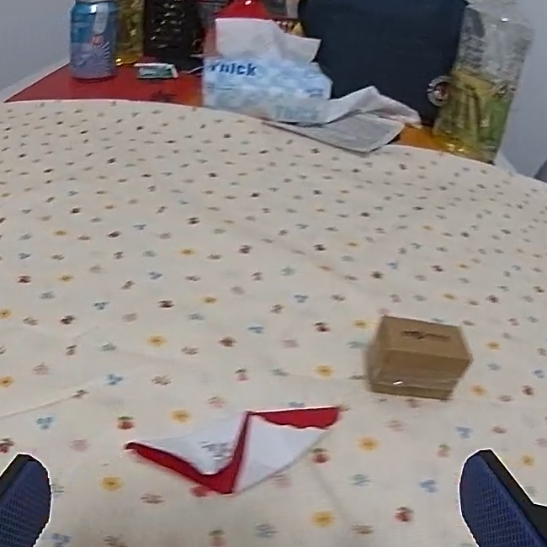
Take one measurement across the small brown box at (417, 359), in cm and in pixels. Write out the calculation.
True size ≈ 3.9 cm
Edge pixels: (413, 396), (422, 321)
Size in the image = sqrt((422 - 413)^2 + (396 - 321)^2) = 76 px
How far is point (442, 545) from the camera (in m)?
0.19
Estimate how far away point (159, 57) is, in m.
0.75
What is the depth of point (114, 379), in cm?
24.2
